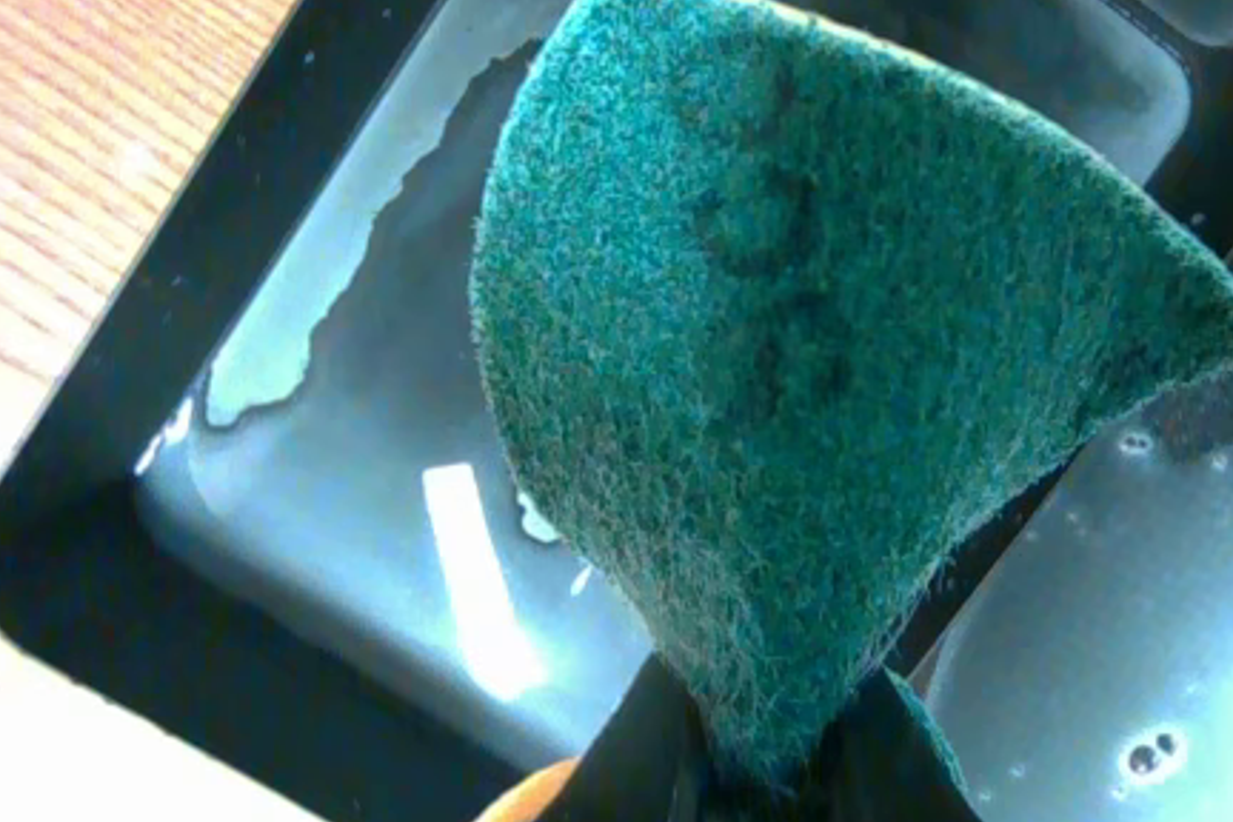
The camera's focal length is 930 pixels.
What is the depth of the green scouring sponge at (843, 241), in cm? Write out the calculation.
Real size ~ 5.2 cm
Edges: (536, 506), (1010, 99)
Apparent size = sqrt((1010 - 536)**2 + (506 - 99)**2) = 625 px
Distance from the camera = focal length * real size / apparent size = 930 * 5.2 / 625 = 7.7 cm
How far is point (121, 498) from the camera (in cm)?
23.0
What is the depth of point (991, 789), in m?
0.254
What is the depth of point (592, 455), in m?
0.074
